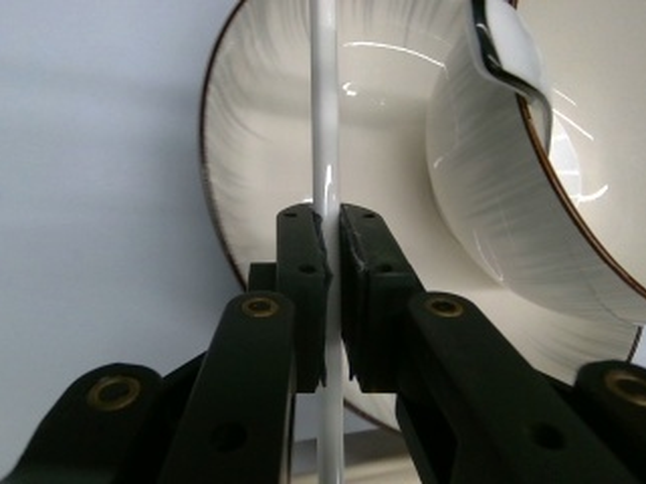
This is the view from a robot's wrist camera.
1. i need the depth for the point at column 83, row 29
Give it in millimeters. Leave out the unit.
142
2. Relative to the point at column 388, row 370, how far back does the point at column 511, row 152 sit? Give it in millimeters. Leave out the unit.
25
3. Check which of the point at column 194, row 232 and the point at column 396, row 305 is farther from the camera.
point at column 194, row 232
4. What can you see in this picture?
My gripper is closed around a thin, straight rod, with shiny round dishes behind it on a pale surface.
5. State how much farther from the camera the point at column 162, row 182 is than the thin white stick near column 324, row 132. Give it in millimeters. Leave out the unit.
23
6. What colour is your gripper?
Black
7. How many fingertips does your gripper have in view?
Two
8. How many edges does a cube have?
A cube has twelve edges.
